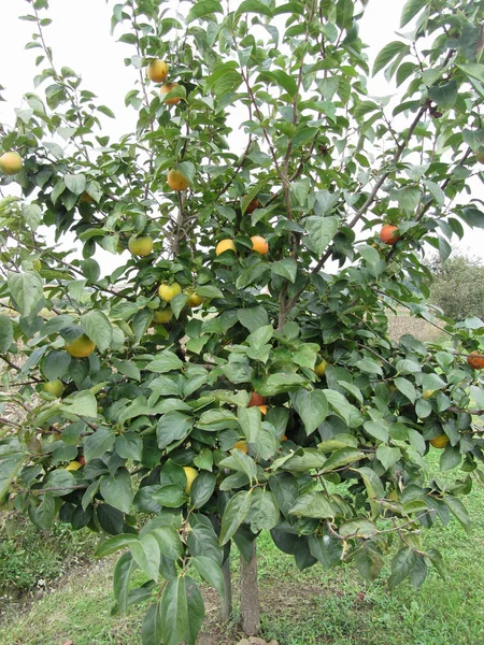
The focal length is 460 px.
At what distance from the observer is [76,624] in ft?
7.66

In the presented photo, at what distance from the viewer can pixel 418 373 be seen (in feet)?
4.54

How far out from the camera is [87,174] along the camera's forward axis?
1.41 metres

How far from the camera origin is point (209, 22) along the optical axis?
51.4 inches

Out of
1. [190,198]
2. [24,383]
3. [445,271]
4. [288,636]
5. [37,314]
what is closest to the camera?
[37,314]

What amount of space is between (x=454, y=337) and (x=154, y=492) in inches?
40.2

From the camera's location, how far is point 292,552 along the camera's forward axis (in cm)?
102

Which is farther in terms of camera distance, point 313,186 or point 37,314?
point 313,186

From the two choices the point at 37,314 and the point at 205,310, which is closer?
the point at 37,314

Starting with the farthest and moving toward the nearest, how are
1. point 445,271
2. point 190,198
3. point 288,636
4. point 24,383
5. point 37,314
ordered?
point 445,271
point 288,636
point 190,198
point 24,383
point 37,314

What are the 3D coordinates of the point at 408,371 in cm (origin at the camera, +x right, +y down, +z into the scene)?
(47, 14, 133)

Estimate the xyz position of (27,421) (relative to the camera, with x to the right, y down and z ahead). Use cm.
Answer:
(-52, 24, 113)

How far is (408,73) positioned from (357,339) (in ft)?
2.63

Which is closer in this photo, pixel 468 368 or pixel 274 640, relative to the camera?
pixel 468 368

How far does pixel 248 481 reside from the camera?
0.90m

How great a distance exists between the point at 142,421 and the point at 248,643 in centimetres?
139

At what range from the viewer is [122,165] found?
1570mm

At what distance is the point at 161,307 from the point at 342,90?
768 mm

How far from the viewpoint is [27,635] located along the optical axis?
2.27m

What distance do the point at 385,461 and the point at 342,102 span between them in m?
0.94

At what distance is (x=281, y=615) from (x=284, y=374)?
1850 mm

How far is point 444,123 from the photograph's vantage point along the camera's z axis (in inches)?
50.0

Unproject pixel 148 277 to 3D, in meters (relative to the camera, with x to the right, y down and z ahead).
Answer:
(-0.29, -0.14, 1.43)
